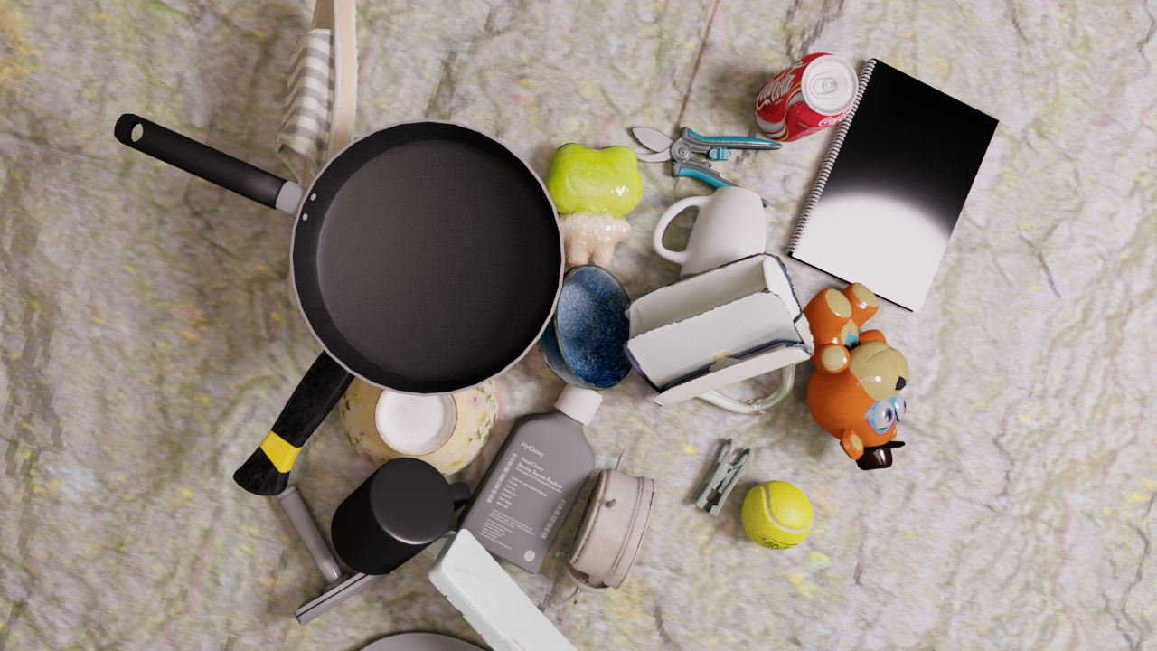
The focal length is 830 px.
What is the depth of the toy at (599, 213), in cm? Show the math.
Edge pixels: (571, 142), (571, 268)
Actual size ≈ 11.6 cm
Apparent size = 268 - 142 = 126 px
Distance from the camera = focal length × actual size / apparent size = 830 × 11.6 / 126 = 76.4 cm
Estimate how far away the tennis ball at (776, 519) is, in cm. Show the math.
Edge pixels: (740, 515), (813, 515)
Actual size ≈ 7.0 cm
Apparent size = 813 - 740 = 73 px
Distance from the camera = focal length × actual size / apparent size = 830 × 7.0 / 73 = 79.6 cm
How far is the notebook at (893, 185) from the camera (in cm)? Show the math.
Edge pixels: (930, 86), (847, 283)
Actual size ≈ 21.0 cm
Apparent size = √((930 - 847)² + (283 - 86)²) = 214 px
Distance from the camera = focal length × actual size / apparent size = 830 × 21.0 / 214 = 81.4 cm
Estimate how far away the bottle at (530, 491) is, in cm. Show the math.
Edge pixels: (583, 389), (493, 554)
Actual size ≈ 17.6 cm
Apparent size = √((583 - 493)² + (554 - 389)²) = 188 px
Distance from the camera = focal length × actual size / apparent size = 830 × 17.6 / 188 = 77.7 cm
